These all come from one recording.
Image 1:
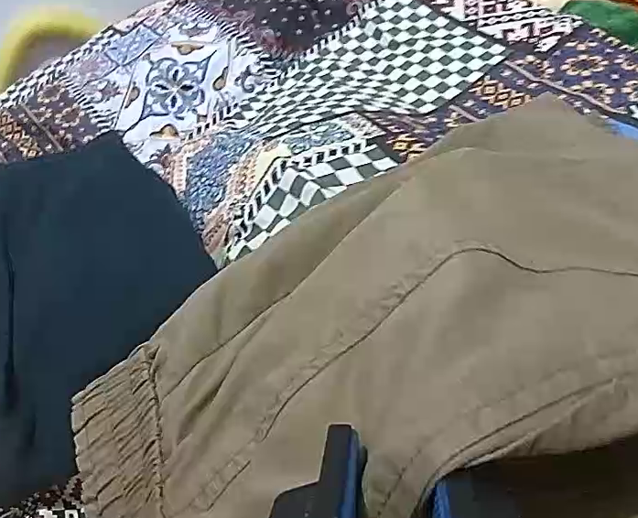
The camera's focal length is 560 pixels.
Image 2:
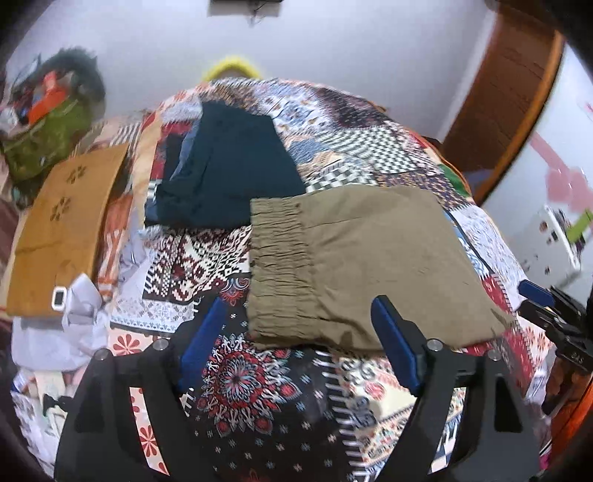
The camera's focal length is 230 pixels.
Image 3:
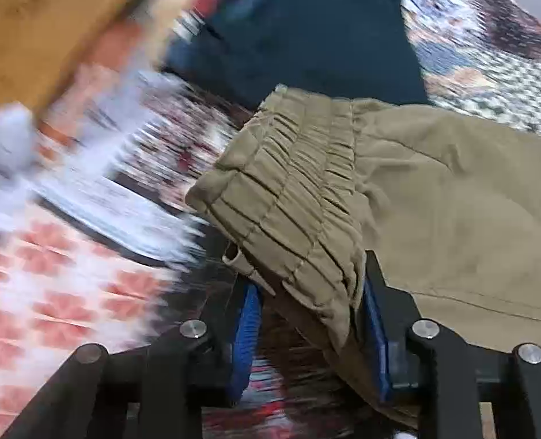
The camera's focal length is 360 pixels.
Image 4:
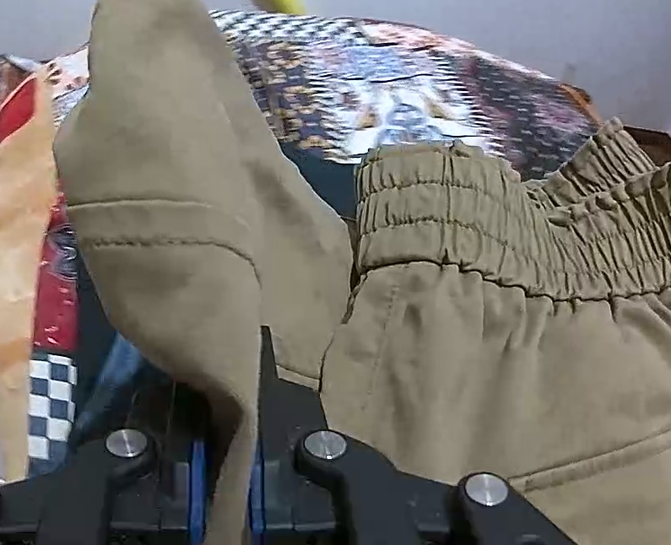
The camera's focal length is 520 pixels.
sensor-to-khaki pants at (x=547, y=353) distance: 7 inches
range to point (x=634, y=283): 8 inches
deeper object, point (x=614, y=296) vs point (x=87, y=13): point (x=87, y=13)
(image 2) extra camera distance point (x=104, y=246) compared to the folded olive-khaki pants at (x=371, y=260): 5 inches
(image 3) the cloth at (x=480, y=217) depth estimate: 7 inches
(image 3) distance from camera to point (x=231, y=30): 12 inches
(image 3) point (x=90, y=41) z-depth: 15 inches
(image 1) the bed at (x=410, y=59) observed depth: 22 inches
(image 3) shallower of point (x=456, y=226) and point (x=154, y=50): point (x=456, y=226)
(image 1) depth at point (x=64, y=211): 19 inches
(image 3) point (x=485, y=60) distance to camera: 18 inches
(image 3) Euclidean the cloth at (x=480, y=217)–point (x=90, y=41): 19 inches
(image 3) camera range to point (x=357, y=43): 14 inches
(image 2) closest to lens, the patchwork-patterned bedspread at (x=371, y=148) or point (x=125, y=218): point (x=125, y=218)
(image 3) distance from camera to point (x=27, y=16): 14 inches
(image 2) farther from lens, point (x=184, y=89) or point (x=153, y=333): point (x=184, y=89)
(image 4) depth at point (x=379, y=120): 23 inches
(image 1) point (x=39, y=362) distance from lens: 15 inches
